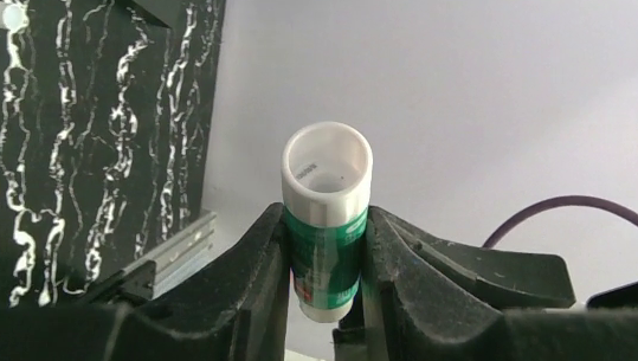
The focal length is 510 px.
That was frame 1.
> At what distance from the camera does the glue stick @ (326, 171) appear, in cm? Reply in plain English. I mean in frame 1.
Seen from the camera, the glue stick @ (326, 171) lies at a depth of 11.4 cm.
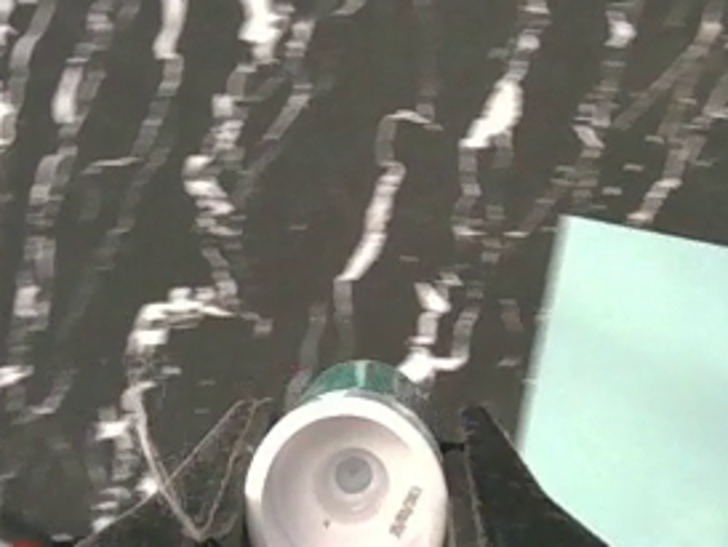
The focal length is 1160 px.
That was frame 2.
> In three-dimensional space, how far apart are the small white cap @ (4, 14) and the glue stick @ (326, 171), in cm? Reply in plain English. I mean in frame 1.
The distance of the small white cap @ (4, 14) from the glue stick @ (326, 171) is about 38.6 cm.
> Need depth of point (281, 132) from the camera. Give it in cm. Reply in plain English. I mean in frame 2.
The camera depth at point (281, 132) is 47.2 cm.
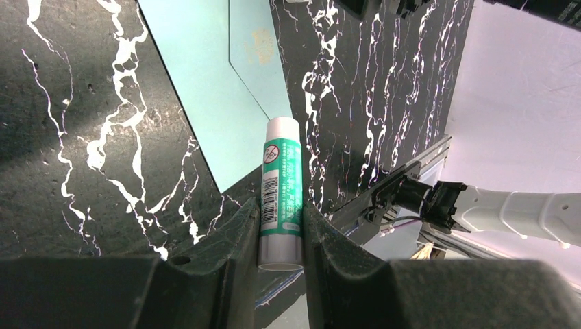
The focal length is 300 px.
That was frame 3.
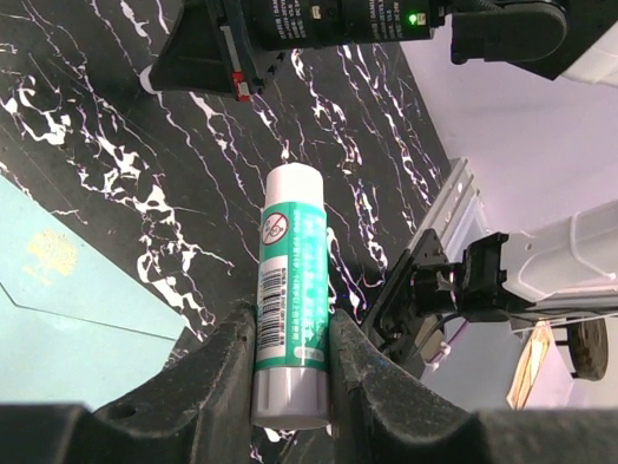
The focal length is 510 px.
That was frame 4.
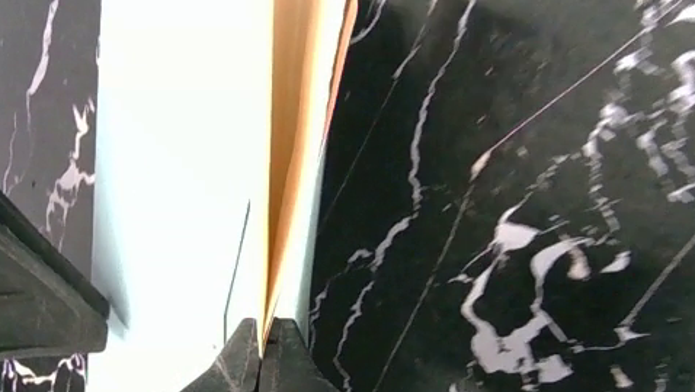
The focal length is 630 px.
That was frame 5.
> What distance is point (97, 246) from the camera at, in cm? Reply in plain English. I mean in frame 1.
The camera depth at point (97, 246) is 61.0 cm.
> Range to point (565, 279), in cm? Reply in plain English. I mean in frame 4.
The camera's distance to point (565, 279) comes out to 50.0 cm.
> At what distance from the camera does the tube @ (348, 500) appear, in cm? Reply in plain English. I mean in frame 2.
Relative to the camera, the tube @ (348, 500) sits at a depth of 11.9 cm.
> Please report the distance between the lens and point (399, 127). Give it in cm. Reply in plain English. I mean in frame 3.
Point (399, 127) has a depth from the camera of 53.9 cm.
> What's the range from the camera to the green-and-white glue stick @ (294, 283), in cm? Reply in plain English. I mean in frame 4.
The image puts the green-and-white glue stick @ (294, 283) at a depth of 13.2 cm.
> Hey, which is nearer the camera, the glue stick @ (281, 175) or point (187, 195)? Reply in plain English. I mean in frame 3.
Looking at the glue stick @ (281, 175) and point (187, 195), the camera sits closer to the glue stick @ (281, 175).
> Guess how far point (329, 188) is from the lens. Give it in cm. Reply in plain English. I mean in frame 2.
The z-distance from the camera to point (329, 188) is 45.5 cm.
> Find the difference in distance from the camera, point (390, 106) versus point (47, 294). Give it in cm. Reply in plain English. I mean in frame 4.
Subtracting the depth of point (47, 294) from that of point (390, 106) gives 38.1 cm.
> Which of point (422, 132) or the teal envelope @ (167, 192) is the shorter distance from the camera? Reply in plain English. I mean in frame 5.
Of the teal envelope @ (167, 192) and point (422, 132), the one nearer the lens is point (422, 132).
